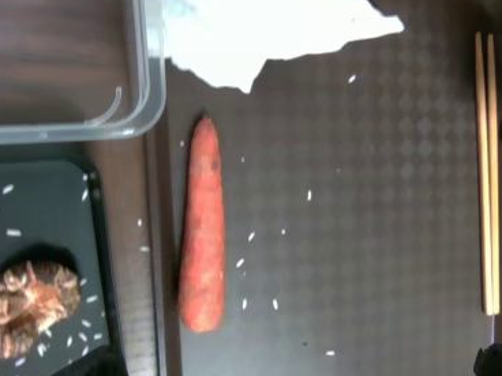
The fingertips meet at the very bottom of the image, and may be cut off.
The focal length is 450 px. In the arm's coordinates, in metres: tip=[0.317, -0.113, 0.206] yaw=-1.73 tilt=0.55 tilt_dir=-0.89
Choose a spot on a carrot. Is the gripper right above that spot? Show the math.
Carrot: pixel (201, 273)
Where the gripper would land: (185, 249)
Error right in the image ≈ 0.008 m
Error up in the image ≈ -0.014 m
Image right, in the arm's axes = (cos(yaw), sin(yaw)) = (cos(-1.73), sin(-1.73)) = (-0.159, -0.987)
Image up, in the arm's axes = (-sin(yaw), cos(yaw)) = (0.987, -0.159)
Move = error right × image right + error up × image up = 0.008 × (-0.159, -0.987) + (-0.014) × (0.987, -0.159) = (-0.015, -0.006) m
Target = tip + move = (0.317, -0.113) + (-0.015, -0.006) = (0.302, -0.119) m
Distance to move = √((-0.015)² + (-0.006)²) = 0.016 m
Lined up (within 0.02 m)? 0.016 < 0.02, so yes
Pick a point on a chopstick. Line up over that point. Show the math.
Chopstick: pixel (489, 304)
Where the gripper would land: (185, 249)
Error right in the image ≈ 0.264 m
Error up in the image ≈ -0.063 m
Image right, in the arm's axes = (cos(yaw), sin(yaw)) = (cos(-1.73), sin(-1.73)) = (-0.159, -0.987)
Image up, in the arm's axes = (-sin(yaw), cos(yaw)) = (0.987, -0.159)
Move = error right × image right + error up × image up = 0.264 × (-0.159, -0.987) + (-0.063) × (0.987, -0.159) = (-0.104, -0.251) m
Target = tip + move = (0.317, -0.113) + (-0.104, -0.251) = (0.213, -0.364) m
Distance to move = √((-0.104)² + (-0.251)²) = 0.272 m
Lined up already (within 0.02 m)? 0.272 ≥ 0.02, so no
